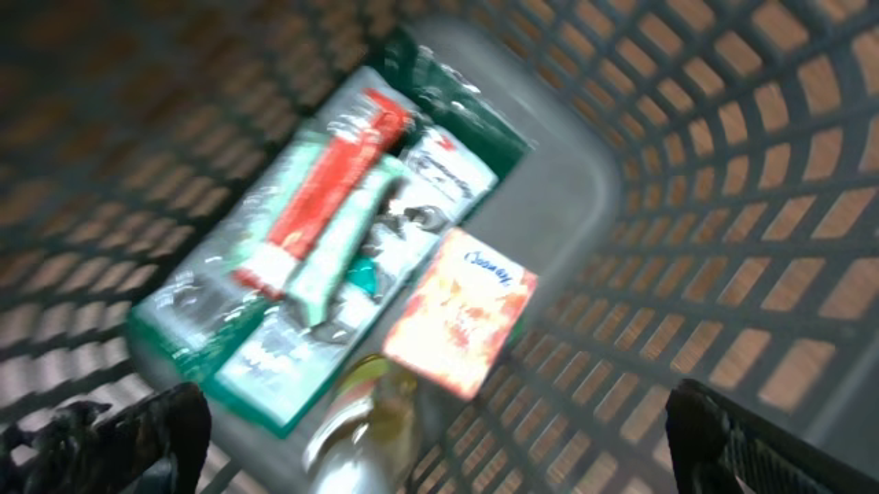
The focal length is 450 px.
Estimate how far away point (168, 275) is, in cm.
30.6
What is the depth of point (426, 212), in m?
0.33
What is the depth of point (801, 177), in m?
0.20
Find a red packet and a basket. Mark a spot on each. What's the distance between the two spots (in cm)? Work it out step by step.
Red packet: at (447, 336), depth ≈ 22.6 cm
Basket: at (684, 206), depth ≈ 27.2 cm
Gap across the image ≈ 16.3 cm
Depth gap = 27.2 − 22.6 = 4.6 cm
Total distance = √(gap across the image² + depth gap²) = √(16.3² + 4.6²) = 16.9 cm
